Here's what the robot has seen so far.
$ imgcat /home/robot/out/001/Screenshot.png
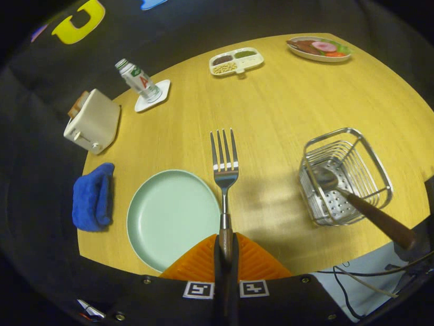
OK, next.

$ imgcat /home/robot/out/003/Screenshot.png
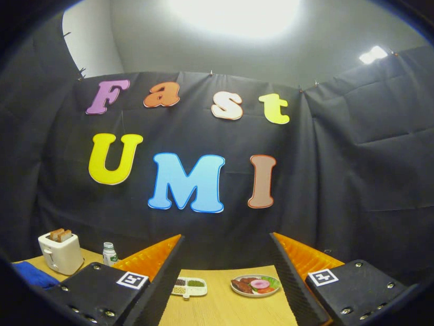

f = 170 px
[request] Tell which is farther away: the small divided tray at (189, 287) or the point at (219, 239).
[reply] point at (219, 239)
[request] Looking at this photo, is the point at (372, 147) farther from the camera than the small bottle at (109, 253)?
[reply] yes
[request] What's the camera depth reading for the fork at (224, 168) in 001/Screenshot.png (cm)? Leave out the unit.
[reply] 16.5
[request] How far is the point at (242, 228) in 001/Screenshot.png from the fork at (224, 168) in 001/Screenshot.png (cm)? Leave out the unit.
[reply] 14.1
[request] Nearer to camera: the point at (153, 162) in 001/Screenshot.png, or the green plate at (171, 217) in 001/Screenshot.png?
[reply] green plate at (171, 217) in 001/Screenshot.png
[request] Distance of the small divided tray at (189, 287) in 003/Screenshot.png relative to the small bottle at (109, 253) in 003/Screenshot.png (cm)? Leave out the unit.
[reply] 33.8
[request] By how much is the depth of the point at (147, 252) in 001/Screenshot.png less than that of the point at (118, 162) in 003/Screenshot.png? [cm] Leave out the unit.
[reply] 42.7
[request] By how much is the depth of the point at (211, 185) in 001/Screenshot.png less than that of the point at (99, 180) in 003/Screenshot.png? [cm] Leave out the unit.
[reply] 35.2
